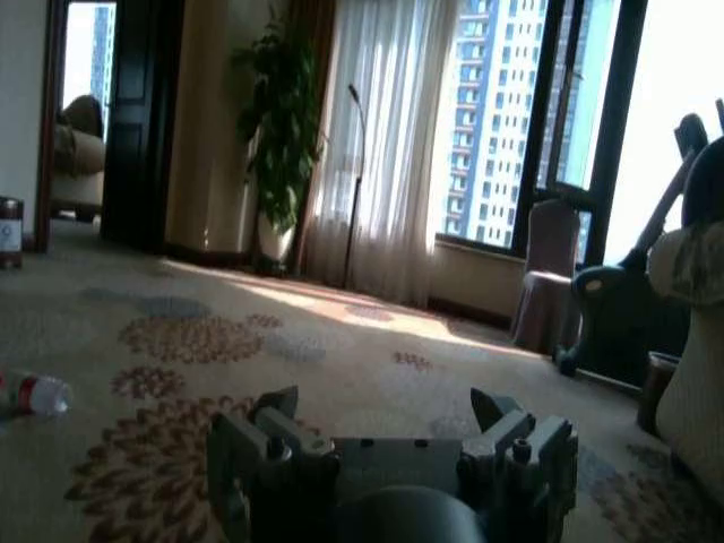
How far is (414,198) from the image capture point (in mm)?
3350

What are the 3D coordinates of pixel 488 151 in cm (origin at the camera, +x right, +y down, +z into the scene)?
(111.3, -85.8, 337.1)

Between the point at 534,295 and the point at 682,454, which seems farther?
the point at 534,295

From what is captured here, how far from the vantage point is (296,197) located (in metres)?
3.103

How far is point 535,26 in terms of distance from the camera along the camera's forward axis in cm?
323.3

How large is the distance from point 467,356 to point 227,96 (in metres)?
2.476

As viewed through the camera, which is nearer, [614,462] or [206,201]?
[614,462]

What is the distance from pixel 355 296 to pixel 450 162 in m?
1.333

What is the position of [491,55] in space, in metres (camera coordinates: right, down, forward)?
(1.137, -1.503, 3.345)

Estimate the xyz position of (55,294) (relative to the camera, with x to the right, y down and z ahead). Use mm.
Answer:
(-1426, 66, 1677)

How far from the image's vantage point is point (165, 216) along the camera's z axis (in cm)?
310.6

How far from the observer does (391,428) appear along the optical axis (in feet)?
3.841

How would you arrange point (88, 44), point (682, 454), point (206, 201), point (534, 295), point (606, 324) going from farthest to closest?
point (88, 44) > point (206, 201) > point (534, 295) > point (606, 324) > point (682, 454)

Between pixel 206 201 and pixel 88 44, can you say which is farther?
pixel 88 44

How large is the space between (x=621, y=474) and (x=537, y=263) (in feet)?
6.441

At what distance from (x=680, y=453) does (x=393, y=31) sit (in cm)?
321.8

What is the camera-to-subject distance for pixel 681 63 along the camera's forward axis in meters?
2.912

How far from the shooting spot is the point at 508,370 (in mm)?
2014

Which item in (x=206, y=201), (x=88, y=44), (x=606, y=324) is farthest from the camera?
(x=88, y=44)

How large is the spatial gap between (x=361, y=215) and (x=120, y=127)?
7.262 ft

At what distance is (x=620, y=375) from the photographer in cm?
218.4

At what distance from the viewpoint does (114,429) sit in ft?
2.931

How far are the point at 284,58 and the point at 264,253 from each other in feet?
3.962
